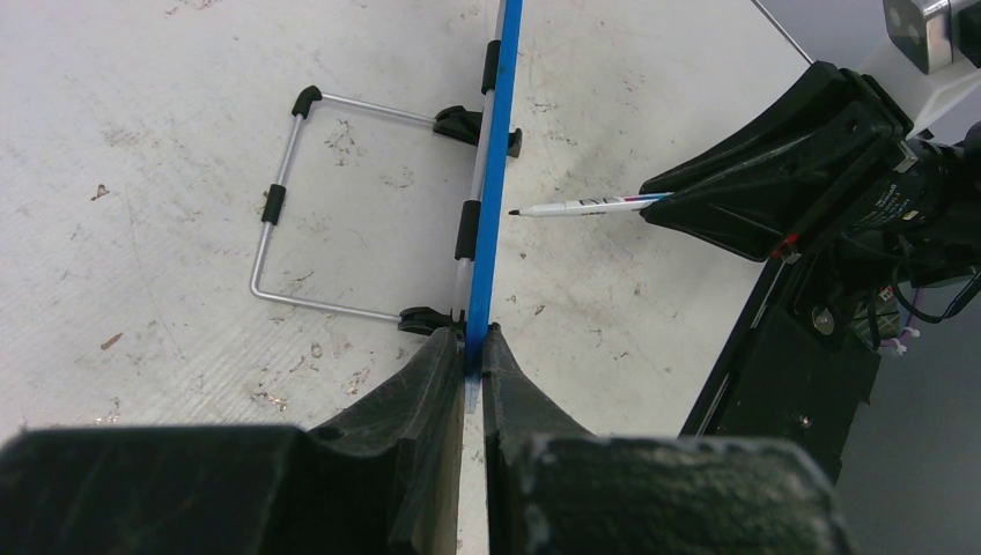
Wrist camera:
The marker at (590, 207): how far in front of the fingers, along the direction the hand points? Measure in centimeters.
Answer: 15.4 centimeters.
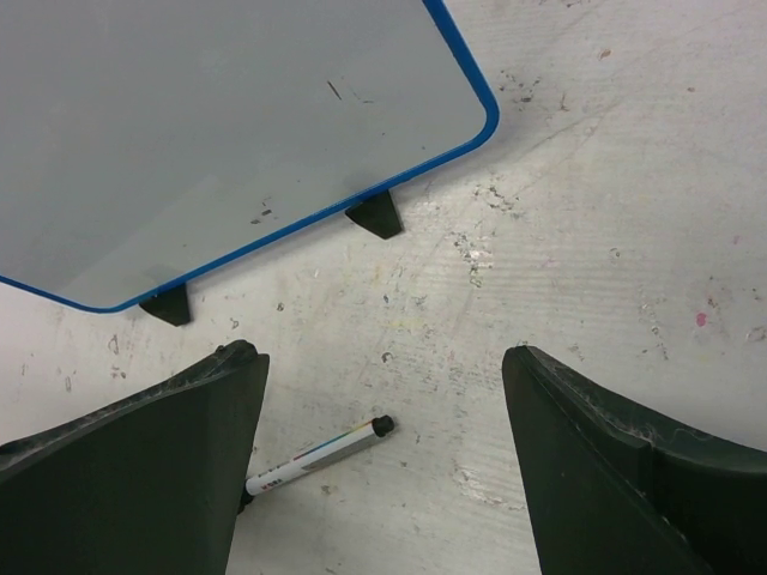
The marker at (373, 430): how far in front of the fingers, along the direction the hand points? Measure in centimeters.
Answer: 3.6 centimeters.
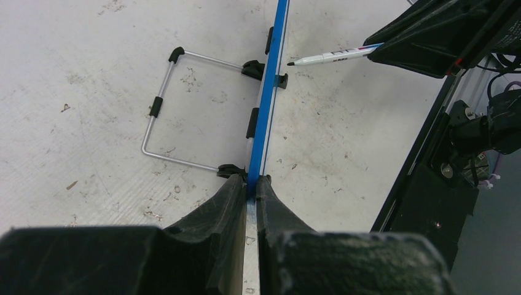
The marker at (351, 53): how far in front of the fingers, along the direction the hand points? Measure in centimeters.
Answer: 15.7 centimeters.
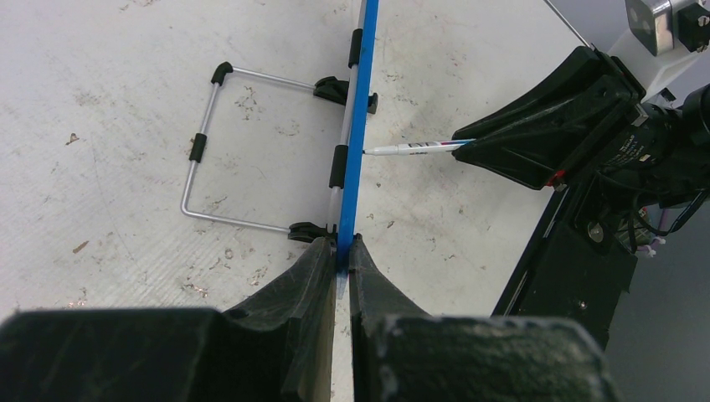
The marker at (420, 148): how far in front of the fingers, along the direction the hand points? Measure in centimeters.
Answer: 15.6 centimeters.
